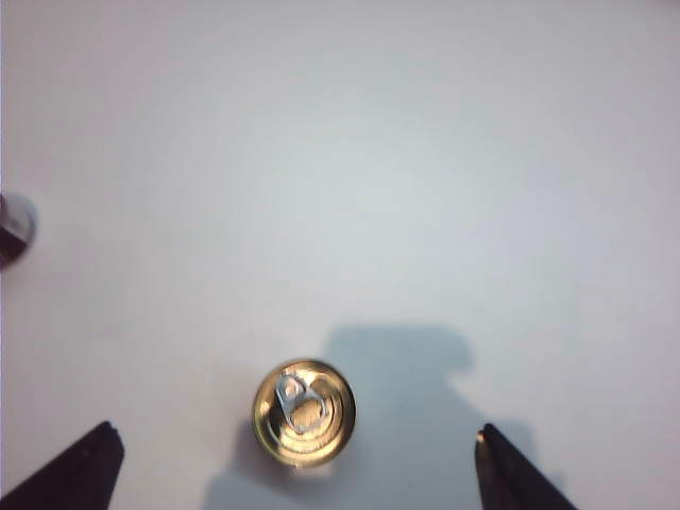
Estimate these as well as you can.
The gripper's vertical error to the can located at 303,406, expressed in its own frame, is 12 cm down.
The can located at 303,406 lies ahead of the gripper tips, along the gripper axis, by 11 cm.
